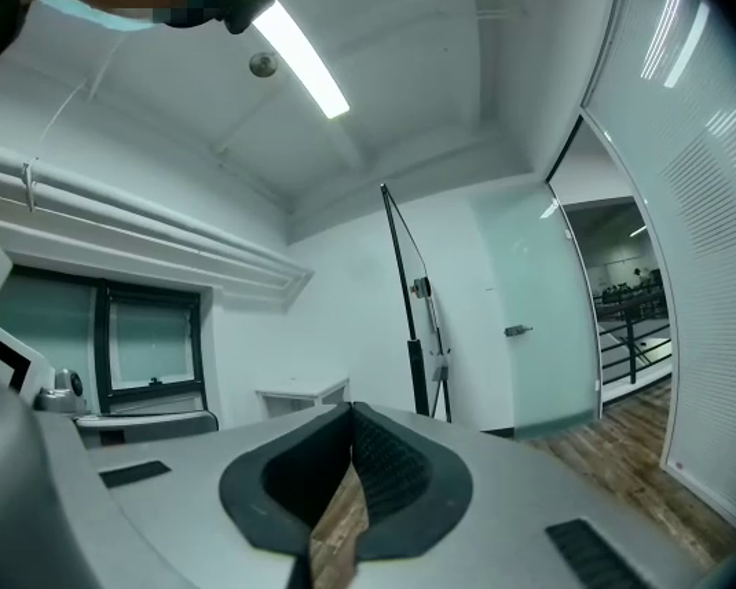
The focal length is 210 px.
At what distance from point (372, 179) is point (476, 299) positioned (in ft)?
6.146

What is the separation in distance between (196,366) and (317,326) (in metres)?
1.389

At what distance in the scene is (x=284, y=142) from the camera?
1.954 metres

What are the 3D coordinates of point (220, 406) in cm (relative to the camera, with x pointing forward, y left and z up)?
(145.3, 130.2, -100.7)

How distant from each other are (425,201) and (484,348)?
62.78 inches

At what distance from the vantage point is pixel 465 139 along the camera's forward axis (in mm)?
2096

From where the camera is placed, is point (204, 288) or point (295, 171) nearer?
point (204, 288)

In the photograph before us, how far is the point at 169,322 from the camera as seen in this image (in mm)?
1454

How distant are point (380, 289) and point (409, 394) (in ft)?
3.641

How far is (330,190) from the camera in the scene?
2656mm

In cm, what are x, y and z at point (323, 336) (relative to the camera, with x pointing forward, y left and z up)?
(237.6, 51.6, -49.6)

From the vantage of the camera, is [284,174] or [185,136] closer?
[185,136]

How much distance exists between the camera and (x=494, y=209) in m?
1.826

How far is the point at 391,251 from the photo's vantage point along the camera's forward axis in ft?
7.232

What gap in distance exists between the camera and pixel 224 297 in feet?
5.811

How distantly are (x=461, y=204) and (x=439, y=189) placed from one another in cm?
33.4

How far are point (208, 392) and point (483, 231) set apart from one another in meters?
3.052

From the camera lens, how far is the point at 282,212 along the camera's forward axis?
2780 millimetres

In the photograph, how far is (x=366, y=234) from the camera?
235.4 centimetres

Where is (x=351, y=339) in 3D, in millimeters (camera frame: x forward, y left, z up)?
(2245, 179, -494)

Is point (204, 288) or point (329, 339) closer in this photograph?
point (204, 288)
